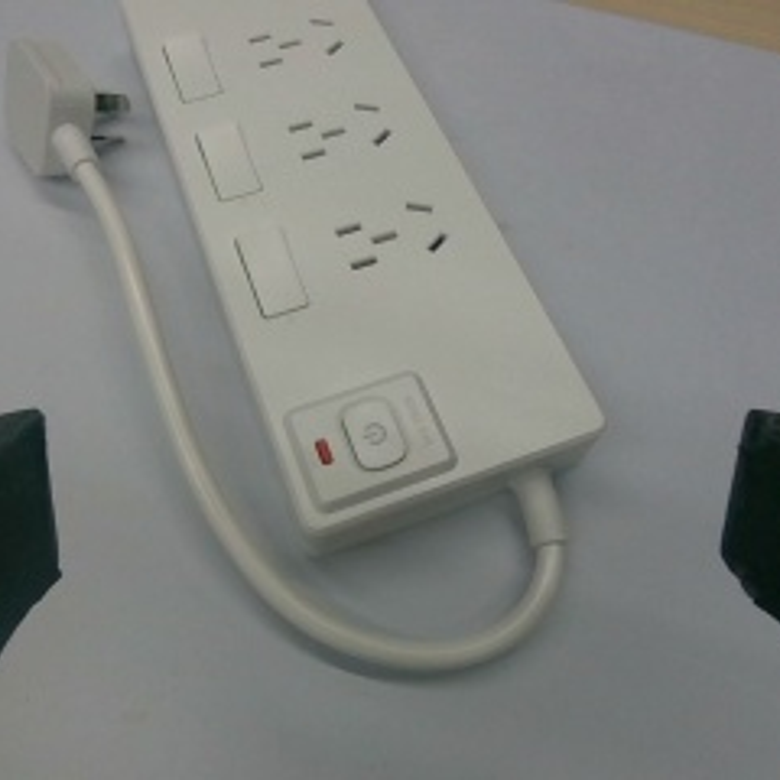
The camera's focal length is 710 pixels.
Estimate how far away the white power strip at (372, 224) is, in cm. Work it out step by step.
Physical size: about 8.4 cm
Opposite edges: (216, 279), (477, 188)
Apparent size = sqrt((477 - 216)^2 + (279 - 188)^2) = 276 px
Distance from the camera = focal length * physical size / apparent size = 710 * 8.4 / 276 = 21.6 cm
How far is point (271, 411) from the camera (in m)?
0.185
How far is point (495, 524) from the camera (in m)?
0.197
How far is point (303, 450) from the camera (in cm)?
17.9
